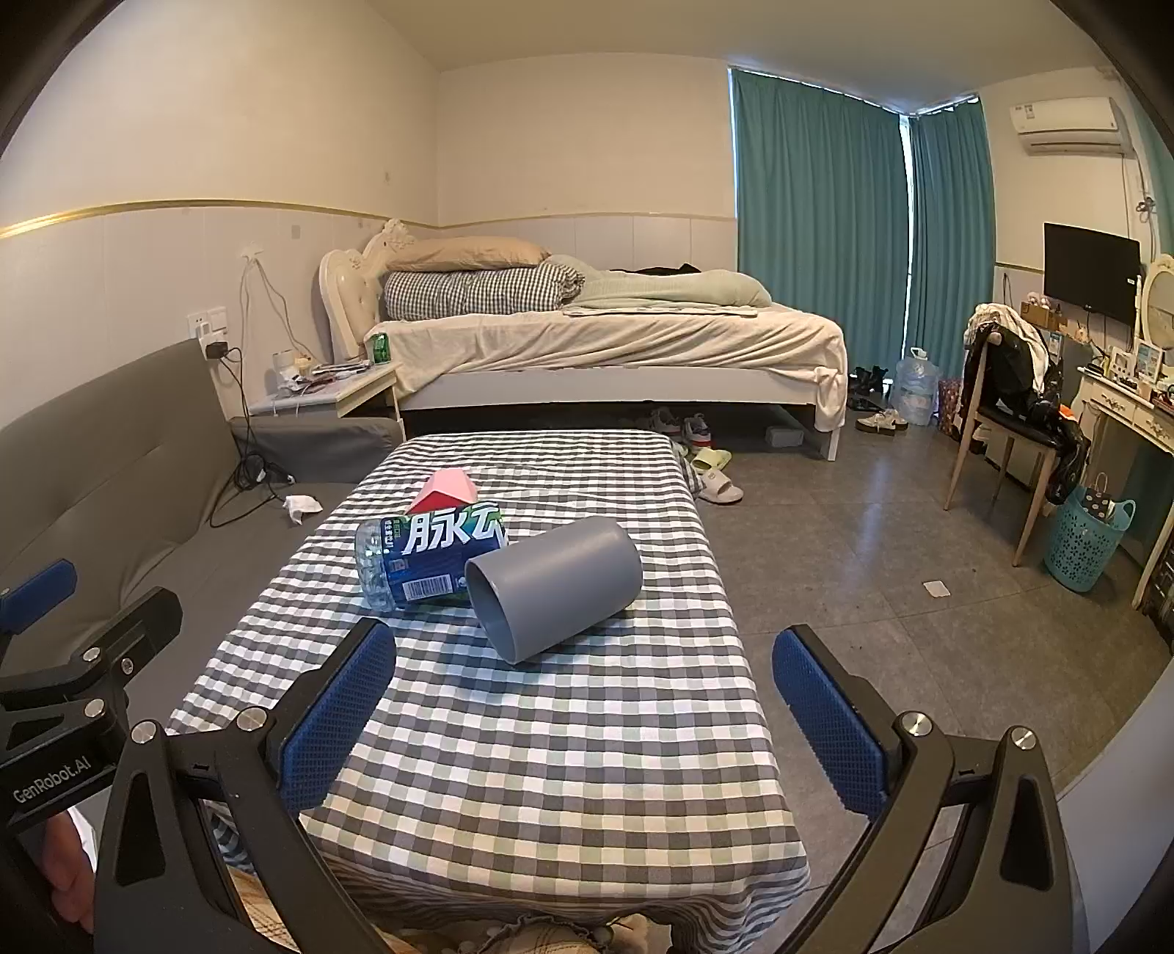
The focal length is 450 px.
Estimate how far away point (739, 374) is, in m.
1.631
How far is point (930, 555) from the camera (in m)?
1.136
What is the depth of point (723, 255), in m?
2.805
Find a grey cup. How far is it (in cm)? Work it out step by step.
Pixel: (544, 588)
Opposite edges: (534, 537), (580, 632)
Span in the image = √((580 − 534)² + (632 − 537)²) = 106 px
True span ≈ 6.6 cm
Depth = focal length × true span / span in the image = 450 × 6.6 / 106 = 28.0 cm
